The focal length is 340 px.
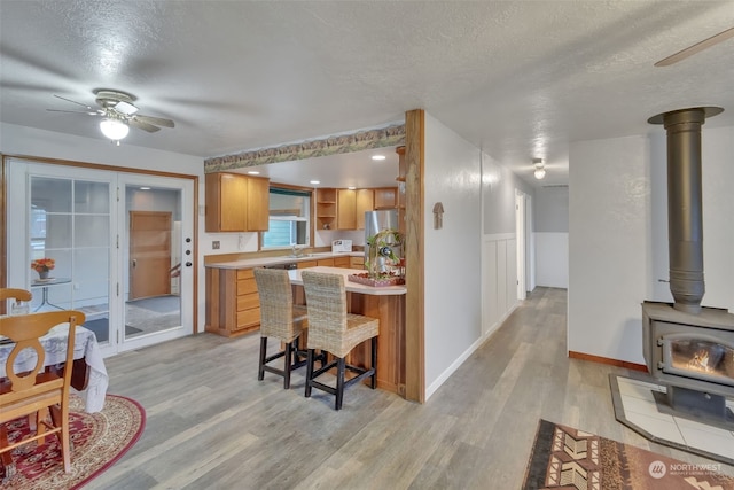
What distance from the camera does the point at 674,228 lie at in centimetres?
272

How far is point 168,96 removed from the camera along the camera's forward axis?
2.46 metres

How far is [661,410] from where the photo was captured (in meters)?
2.62

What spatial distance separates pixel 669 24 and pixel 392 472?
8.75 ft

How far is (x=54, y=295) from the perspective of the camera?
342 centimetres

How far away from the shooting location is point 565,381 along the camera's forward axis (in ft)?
10.3

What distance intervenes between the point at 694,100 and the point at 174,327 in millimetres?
5622

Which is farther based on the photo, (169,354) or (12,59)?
(169,354)

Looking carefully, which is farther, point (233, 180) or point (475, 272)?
point (233, 180)

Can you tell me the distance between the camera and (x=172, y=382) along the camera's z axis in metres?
3.11

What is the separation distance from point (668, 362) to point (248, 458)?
3053 mm

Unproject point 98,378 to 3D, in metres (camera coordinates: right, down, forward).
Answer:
(-1.75, 0.86, 2.22)

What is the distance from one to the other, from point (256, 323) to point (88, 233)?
2.16m

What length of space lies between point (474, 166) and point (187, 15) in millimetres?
3152

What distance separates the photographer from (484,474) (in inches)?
76.9

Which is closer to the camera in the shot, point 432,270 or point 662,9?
point 662,9

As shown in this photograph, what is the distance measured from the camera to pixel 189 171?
177 inches

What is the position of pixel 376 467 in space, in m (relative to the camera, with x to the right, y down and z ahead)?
(0.06, 1.31, 2.01)

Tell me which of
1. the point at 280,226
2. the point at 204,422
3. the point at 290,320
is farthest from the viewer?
the point at 280,226

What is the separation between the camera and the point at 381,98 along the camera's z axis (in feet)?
8.07

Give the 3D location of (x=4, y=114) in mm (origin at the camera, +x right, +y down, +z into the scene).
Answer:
(-3025, -1090, 2846)

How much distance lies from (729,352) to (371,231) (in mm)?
4461

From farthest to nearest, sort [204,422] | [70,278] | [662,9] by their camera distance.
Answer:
1. [70,278]
2. [204,422]
3. [662,9]
